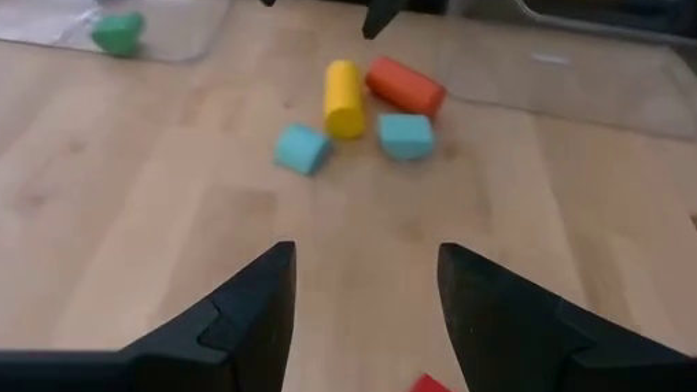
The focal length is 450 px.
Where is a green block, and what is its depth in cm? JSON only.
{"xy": [117, 32], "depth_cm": 36.7}
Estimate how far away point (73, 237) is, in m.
0.255
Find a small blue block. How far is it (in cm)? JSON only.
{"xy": [302, 144], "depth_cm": 30.1}
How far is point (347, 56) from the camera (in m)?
0.408
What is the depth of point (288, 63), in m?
0.394
